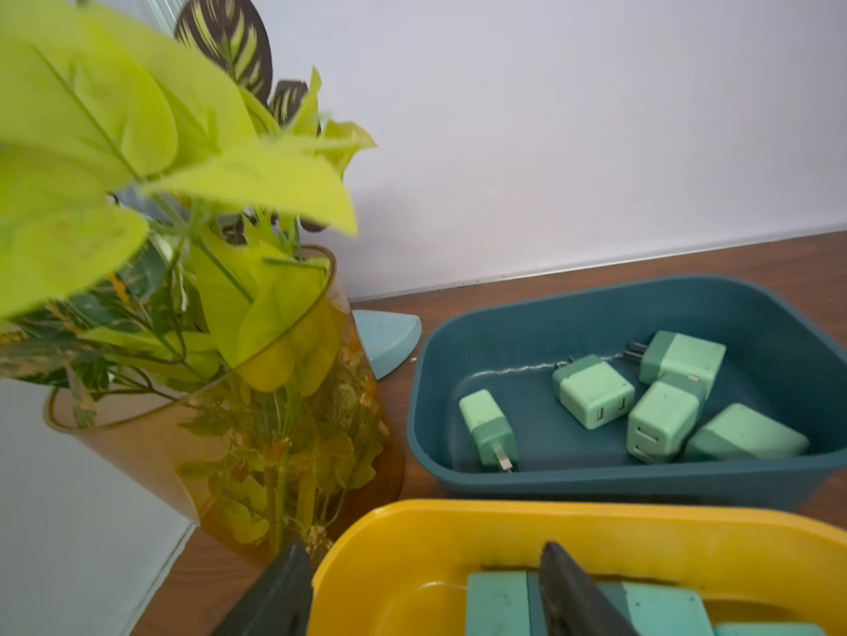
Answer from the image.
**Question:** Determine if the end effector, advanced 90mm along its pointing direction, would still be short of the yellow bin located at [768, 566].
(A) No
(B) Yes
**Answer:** (A) No

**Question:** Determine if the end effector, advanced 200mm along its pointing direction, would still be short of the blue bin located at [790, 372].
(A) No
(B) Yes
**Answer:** (A) No

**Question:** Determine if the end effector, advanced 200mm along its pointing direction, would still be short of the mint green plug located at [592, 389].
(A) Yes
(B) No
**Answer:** (B) No

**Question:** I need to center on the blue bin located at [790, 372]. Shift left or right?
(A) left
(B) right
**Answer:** (B) right

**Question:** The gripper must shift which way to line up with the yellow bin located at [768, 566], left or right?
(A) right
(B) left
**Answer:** (A) right

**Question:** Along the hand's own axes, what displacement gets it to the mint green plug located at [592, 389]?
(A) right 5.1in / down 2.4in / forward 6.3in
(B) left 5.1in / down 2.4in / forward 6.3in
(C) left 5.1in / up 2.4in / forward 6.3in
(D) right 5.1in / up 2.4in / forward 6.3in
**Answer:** (A) right 5.1in / down 2.4in / forward 6.3in

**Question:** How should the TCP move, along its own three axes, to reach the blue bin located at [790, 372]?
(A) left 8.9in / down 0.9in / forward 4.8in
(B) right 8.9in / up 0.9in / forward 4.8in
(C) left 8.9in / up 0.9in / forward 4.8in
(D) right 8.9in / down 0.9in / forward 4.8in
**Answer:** (D) right 8.9in / down 0.9in / forward 4.8in

